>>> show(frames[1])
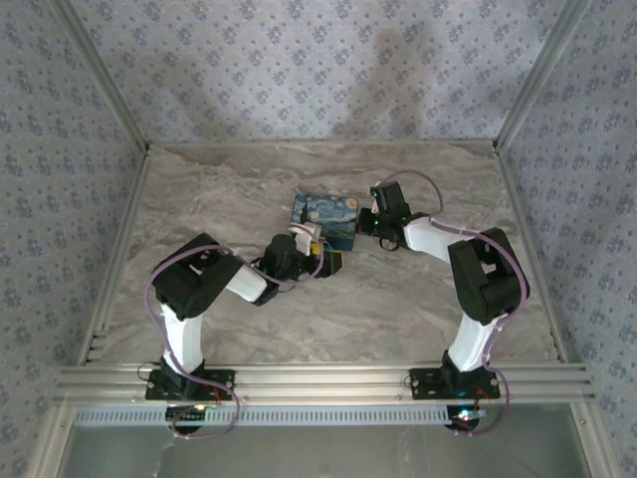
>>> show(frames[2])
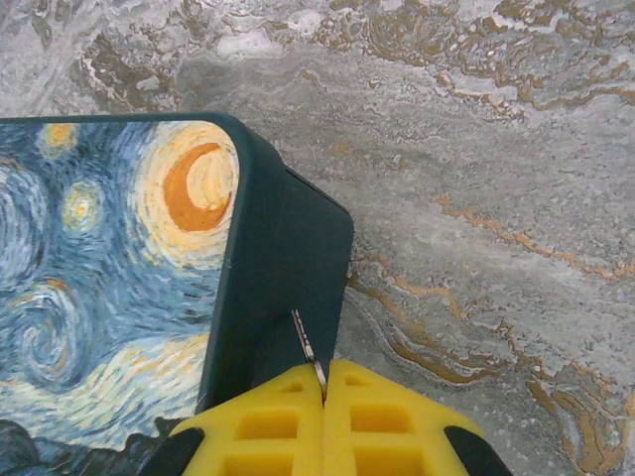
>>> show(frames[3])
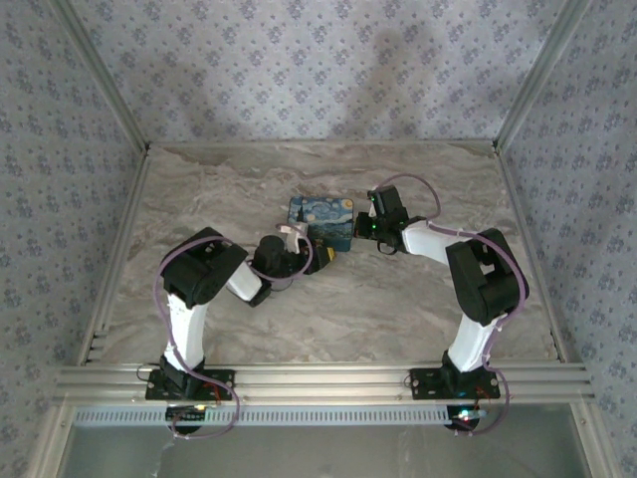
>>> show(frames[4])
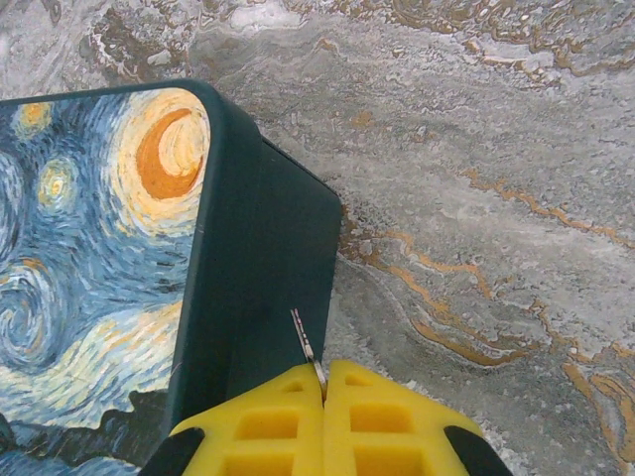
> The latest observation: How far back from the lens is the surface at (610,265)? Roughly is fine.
Its depth is about 0.11 metres.
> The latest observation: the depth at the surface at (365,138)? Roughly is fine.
The camera is 0.15 metres from the surface at (365,138).
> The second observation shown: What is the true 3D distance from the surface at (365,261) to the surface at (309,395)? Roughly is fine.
roughly 0.07 metres
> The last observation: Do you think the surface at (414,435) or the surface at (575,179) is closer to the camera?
That would be the surface at (414,435).
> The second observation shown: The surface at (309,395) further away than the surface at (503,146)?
No.
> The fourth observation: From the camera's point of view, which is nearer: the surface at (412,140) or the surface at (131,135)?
It looks like the surface at (131,135) is nearer.
